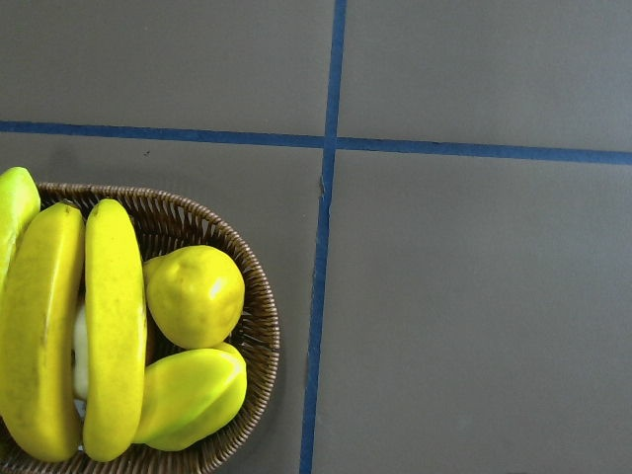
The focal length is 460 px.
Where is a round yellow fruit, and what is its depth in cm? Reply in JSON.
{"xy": [194, 293], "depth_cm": 30.6}
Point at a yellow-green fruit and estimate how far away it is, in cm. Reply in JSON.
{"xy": [194, 395], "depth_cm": 31.4}
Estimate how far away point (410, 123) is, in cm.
37.7
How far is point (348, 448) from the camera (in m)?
0.372
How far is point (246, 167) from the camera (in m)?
0.389
